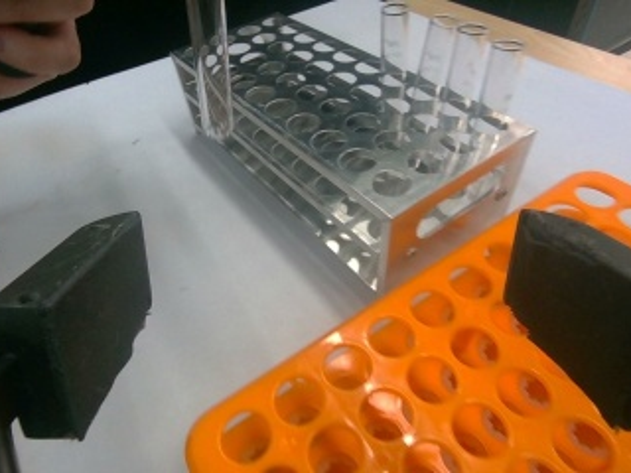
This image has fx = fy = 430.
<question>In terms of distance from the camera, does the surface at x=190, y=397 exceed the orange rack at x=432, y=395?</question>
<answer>Yes.</answer>
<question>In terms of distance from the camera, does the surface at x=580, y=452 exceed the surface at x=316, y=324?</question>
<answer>No.</answer>
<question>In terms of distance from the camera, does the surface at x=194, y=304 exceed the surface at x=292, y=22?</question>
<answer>No.</answer>
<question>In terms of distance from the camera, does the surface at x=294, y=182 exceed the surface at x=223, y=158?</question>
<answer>No.</answer>
